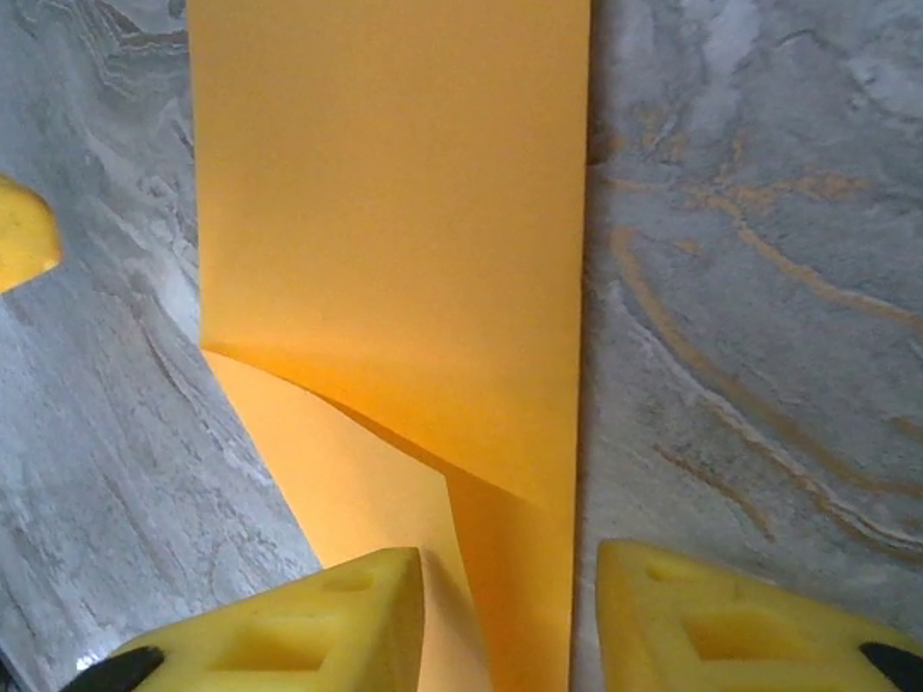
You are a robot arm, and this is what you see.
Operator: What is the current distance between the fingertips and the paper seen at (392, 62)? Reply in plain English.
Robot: Looks like 7.9 centimeters.
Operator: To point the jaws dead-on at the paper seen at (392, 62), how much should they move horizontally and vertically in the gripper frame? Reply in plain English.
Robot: The gripper should go 1.8 centimeters to the left and 6.4 centimeters up.
